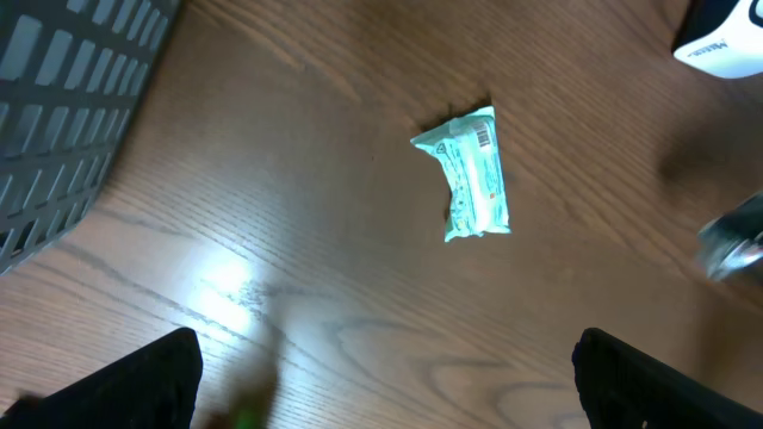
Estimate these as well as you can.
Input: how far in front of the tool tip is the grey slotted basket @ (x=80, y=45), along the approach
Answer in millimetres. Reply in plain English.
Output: The fingertips would come level with the grey slotted basket @ (x=80, y=45) after a forward move of 138 millimetres.
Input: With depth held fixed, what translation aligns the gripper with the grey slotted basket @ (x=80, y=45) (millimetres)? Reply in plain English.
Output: Lining the jaws up with the grey slotted basket @ (x=80, y=45) requires a translation of 151 millimetres left and 64 millimetres up.
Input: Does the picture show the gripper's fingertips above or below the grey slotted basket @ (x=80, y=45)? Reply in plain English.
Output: In the picture, the gripper's fingertips are below the grey slotted basket @ (x=80, y=45).
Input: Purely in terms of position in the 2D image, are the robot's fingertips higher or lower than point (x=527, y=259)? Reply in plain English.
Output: In the 2D image, the robot's fingertips appear lower than point (x=527, y=259).
